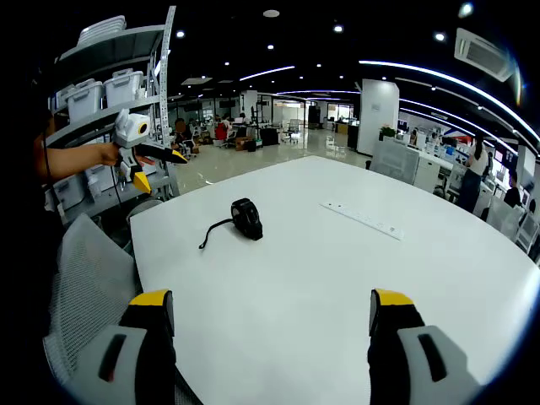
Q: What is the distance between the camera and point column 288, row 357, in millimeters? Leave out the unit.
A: 196
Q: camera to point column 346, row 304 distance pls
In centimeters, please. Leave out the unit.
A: 27
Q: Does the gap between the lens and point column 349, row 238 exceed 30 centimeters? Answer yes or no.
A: yes
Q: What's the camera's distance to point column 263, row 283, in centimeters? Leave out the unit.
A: 32
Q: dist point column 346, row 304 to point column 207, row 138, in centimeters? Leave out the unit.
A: 614
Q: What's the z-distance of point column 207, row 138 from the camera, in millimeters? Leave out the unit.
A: 5351
